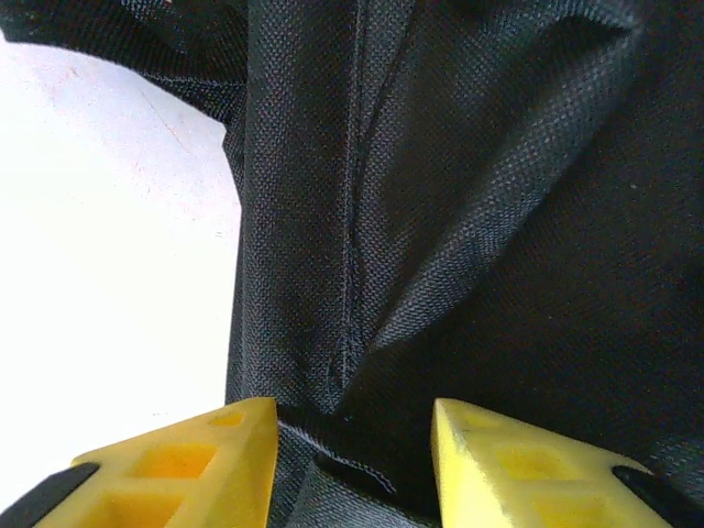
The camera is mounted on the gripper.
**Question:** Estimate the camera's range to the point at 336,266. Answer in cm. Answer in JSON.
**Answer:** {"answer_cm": 10.8}

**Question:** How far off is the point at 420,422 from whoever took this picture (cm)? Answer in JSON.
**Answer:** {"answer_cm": 9.7}

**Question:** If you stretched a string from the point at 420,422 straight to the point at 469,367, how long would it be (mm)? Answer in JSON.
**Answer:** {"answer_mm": 17}

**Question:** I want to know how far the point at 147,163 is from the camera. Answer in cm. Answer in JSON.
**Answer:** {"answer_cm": 16.0}

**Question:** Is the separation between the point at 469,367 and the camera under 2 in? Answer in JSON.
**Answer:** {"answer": false}

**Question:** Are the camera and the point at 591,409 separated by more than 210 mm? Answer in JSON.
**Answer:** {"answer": false}

